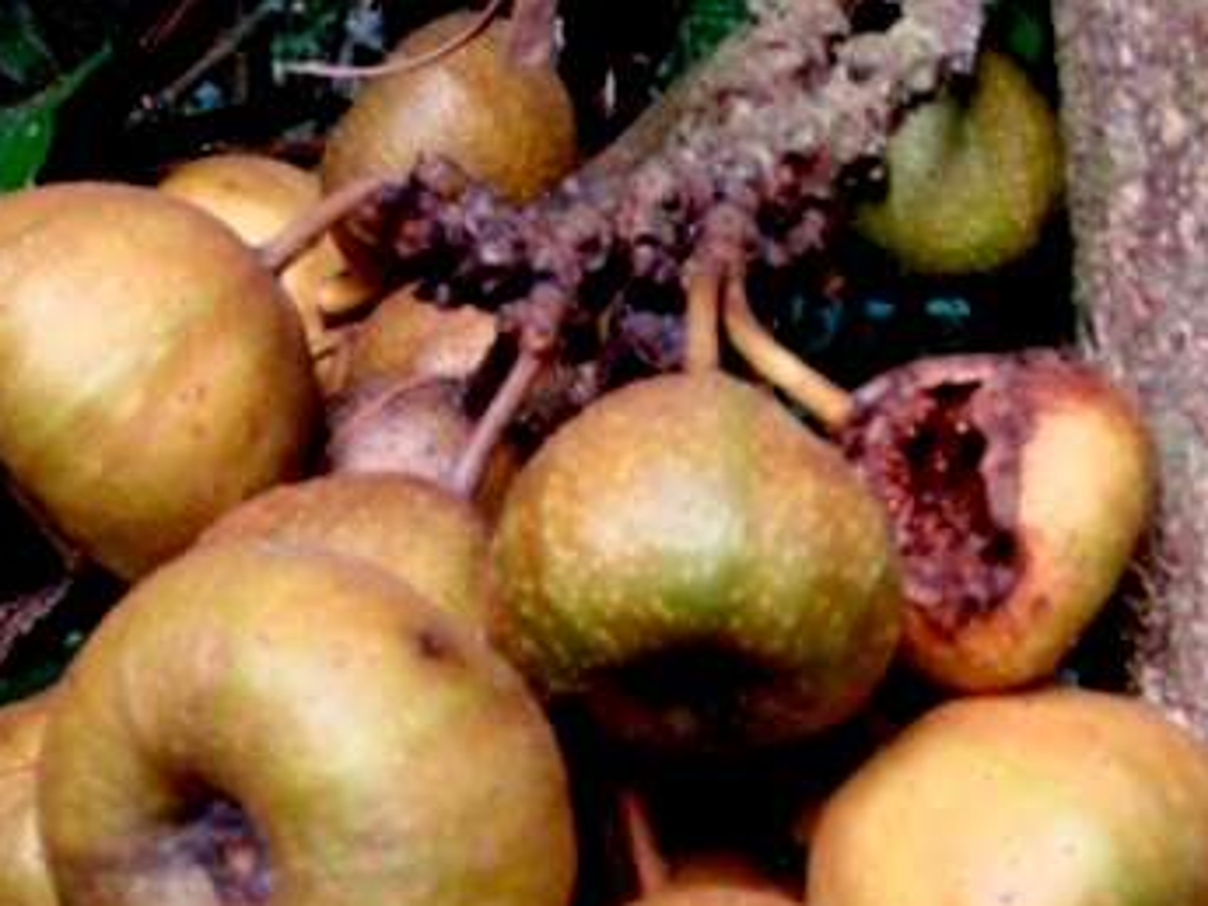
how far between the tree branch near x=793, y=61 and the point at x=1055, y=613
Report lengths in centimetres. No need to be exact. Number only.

8

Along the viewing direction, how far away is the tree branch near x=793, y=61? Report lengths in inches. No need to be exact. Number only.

15

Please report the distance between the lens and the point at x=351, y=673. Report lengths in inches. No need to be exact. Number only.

12

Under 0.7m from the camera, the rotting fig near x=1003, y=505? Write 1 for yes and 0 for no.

1

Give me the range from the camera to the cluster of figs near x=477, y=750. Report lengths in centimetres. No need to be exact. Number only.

31

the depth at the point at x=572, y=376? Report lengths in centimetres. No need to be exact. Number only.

37

